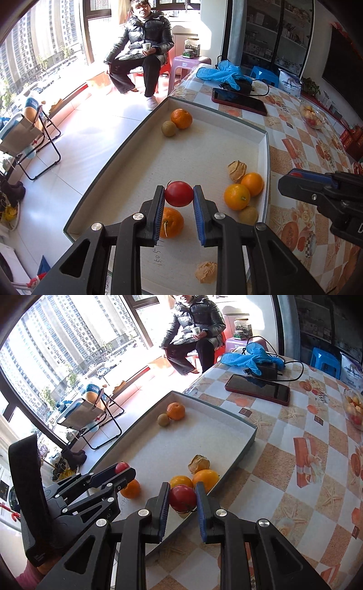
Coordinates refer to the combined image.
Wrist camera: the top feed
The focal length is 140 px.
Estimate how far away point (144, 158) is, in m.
0.207
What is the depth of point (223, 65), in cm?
39.1
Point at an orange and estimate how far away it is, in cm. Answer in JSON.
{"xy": [181, 118], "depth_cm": 22.7}
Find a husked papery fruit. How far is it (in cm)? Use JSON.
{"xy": [236, 170], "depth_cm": 17.9}
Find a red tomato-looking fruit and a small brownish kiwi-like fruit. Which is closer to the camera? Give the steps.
Red tomato-looking fruit: at (179, 193), depth ≈ 10.9 cm
Small brownish kiwi-like fruit: at (169, 128), depth ≈ 22.3 cm
Comparison: 10.9 < 22.3
Answer: red tomato-looking fruit
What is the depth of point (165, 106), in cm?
25.7
